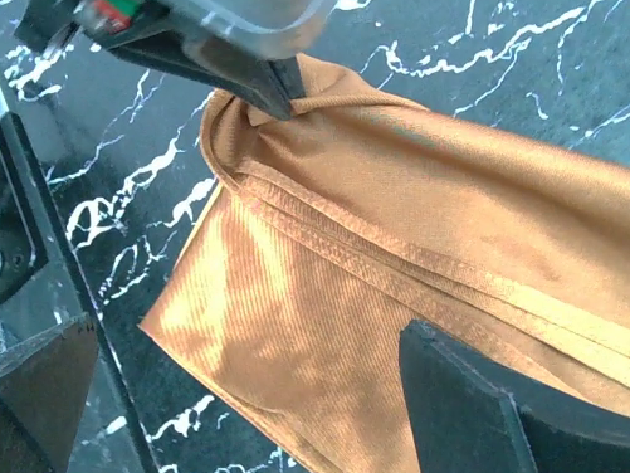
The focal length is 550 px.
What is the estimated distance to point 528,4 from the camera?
0.774 ft

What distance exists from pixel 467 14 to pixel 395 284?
0.398 feet

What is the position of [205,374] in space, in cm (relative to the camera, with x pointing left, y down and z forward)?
(5.2, 6.5, 25.0)

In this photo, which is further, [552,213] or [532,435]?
[552,213]

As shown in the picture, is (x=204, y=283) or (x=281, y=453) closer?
(x=281, y=453)

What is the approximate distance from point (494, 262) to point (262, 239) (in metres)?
0.101

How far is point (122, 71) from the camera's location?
0.328 meters

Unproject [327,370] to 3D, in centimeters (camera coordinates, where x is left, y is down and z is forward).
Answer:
(-0.5, 5.7, 23.0)

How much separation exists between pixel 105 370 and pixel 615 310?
244 mm

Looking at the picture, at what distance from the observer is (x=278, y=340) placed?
0.240m

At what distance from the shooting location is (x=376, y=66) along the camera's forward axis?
25.8 cm

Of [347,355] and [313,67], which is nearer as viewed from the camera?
[347,355]

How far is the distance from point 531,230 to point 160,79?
8.52 inches

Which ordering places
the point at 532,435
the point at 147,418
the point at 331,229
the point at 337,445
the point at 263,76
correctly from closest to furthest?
the point at 532,435, the point at 263,76, the point at 337,445, the point at 331,229, the point at 147,418

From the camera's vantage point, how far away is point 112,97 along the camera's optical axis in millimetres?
327

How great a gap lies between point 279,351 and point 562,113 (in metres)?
0.149

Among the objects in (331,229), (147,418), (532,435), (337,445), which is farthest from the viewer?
(147,418)

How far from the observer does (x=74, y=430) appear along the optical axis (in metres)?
0.127

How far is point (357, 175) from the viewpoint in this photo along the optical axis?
245 millimetres

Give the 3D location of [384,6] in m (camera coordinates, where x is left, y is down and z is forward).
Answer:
(-0.032, -0.107, 0.264)

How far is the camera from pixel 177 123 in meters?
0.300

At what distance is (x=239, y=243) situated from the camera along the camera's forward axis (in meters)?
0.257

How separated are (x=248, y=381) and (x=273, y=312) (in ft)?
0.107
